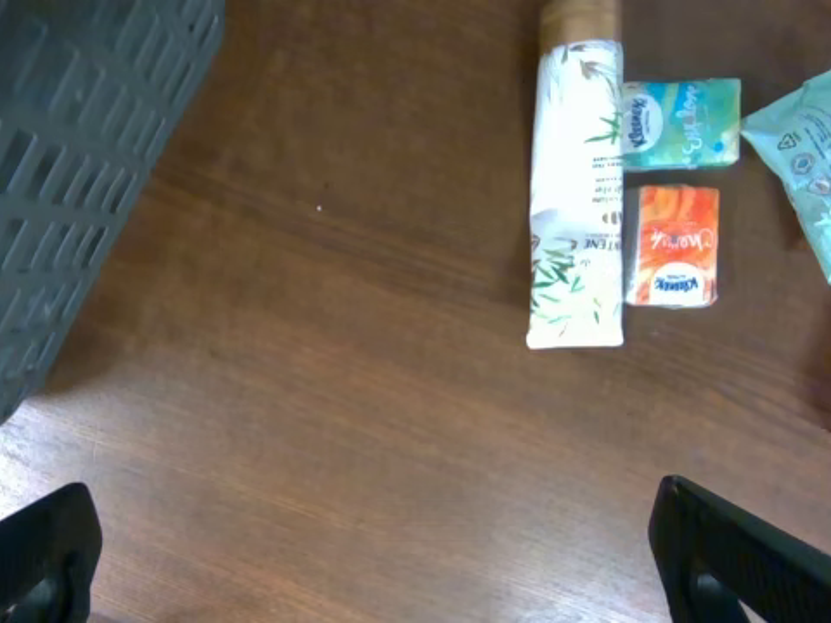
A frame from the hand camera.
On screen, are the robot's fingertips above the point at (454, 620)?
Yes
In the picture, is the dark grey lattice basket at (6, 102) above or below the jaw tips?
Above
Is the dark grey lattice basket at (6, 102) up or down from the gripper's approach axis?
Up
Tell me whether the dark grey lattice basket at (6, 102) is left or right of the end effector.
Left
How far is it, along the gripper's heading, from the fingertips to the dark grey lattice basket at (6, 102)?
0.141 m
